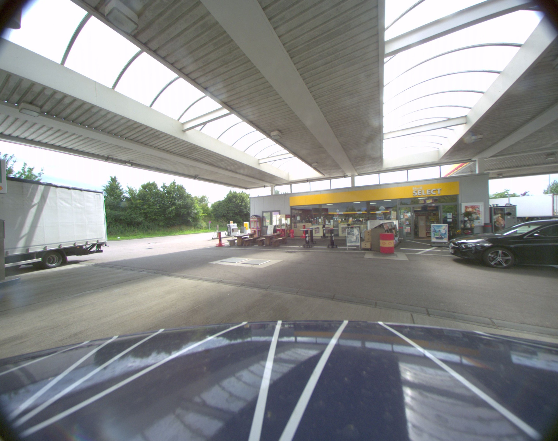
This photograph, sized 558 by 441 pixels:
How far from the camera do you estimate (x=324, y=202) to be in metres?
15.9

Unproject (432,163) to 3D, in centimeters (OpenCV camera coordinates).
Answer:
(981, -377, 1262)

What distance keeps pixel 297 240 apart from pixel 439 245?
29.6 feet

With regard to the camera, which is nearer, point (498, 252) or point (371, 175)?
point (498, 252)

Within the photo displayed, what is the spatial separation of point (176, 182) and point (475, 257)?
36.8 m

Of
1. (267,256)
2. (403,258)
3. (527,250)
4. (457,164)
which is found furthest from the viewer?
(457,164)

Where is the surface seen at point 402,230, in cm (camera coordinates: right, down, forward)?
(803, 51, 1286)

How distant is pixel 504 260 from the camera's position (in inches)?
232

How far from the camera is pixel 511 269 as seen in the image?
595cm

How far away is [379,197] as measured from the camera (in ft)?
46.0

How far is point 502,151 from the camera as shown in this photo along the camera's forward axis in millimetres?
9951

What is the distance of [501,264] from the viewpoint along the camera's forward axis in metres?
5.86

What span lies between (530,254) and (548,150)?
996cm

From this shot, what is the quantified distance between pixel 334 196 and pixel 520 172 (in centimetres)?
1586

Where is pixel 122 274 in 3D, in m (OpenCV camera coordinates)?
(-5.90, 1.94, 7.35)

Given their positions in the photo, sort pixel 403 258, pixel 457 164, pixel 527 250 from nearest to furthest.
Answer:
pixel 527 250 → pixel 403 258 → pixel 457 164

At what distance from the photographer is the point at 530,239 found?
5.61 meters

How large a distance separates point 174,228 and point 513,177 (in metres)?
41.2

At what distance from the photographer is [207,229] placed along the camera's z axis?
115 ft

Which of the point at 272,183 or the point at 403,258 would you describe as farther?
the point at 272,183

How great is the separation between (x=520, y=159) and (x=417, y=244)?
27.5 feet

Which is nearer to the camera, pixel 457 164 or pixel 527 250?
pixel 527 250

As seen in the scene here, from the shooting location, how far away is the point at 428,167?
13.0 metres
